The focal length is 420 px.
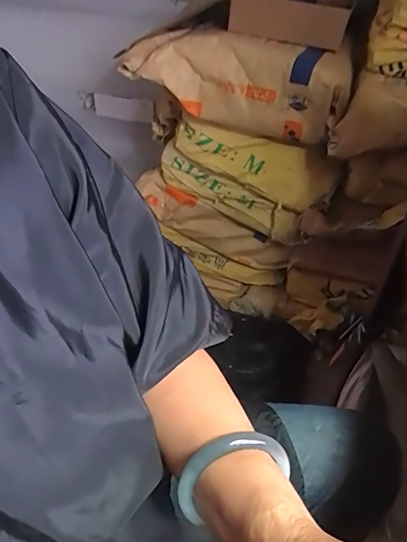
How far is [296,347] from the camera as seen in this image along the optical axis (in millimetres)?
1367

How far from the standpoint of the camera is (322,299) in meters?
1.33

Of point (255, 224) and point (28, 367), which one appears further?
point (255, 224)

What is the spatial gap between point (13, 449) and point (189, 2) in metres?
1.56

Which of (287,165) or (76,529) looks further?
(287,165)

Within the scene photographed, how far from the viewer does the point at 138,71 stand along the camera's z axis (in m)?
1.01

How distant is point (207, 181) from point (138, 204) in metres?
0.97

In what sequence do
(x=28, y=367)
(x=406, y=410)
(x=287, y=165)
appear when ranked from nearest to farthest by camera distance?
(x=28, y=367), (x=406, y=410), (x=287, y=165)

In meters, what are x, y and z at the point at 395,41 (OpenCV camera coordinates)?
(0.416, -0.499, 0.911)

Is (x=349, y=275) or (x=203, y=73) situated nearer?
(x=203, y=73)

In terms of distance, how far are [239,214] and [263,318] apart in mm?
384

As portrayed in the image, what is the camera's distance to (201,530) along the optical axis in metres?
0.42

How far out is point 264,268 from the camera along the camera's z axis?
4.614 ft

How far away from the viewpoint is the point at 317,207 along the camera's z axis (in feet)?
3.58

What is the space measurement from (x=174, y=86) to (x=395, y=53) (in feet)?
1.64

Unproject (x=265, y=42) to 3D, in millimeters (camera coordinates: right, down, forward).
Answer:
(144, -531, 974)

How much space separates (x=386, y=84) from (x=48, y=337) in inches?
39.84

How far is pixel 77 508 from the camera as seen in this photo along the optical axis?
228 mm

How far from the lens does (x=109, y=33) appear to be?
1.60 m

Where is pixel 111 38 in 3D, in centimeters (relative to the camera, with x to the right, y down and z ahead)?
(-35.4, -89.2, 160.8)

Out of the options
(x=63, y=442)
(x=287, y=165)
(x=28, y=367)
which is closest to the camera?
(x=28, y=367)

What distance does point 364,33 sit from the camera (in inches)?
47.40

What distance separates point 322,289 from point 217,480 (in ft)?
3.79
